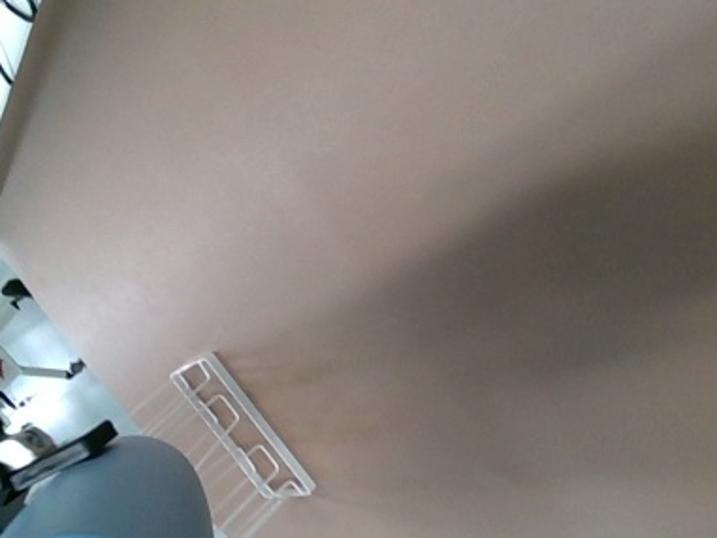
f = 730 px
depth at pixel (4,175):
102.1 cm
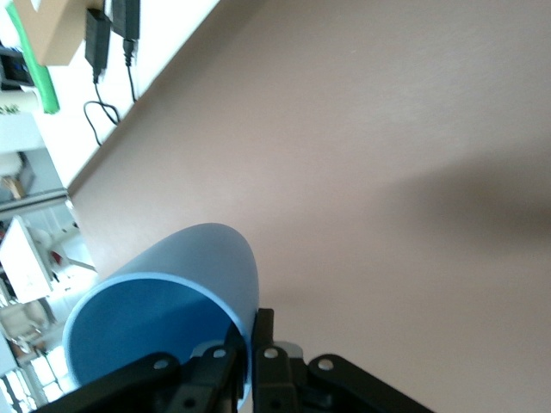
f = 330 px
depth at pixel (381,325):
44.1 cm
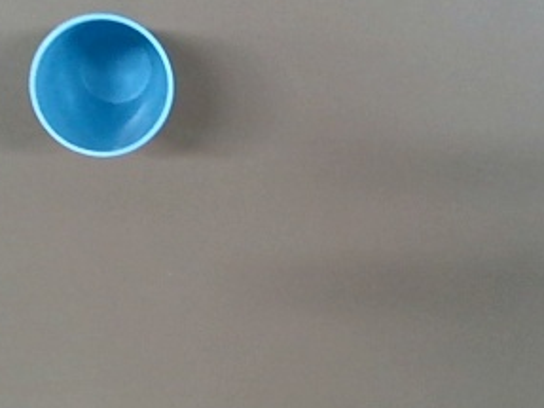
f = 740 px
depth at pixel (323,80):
50.9 cm
